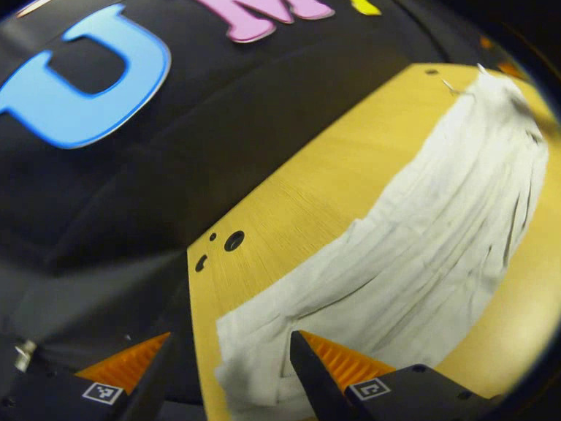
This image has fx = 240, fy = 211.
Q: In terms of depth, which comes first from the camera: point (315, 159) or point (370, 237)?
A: Point (370, 237).
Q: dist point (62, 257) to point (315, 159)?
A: Best guess: 640mm.
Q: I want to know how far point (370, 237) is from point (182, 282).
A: It comes to 486mm.
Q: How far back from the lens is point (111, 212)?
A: 382mm or so.
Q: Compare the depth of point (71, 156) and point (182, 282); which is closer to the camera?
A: Point (71, 156) sits closer.
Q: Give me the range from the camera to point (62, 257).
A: Estimated at 341mm.
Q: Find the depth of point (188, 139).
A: It's 397mm away.
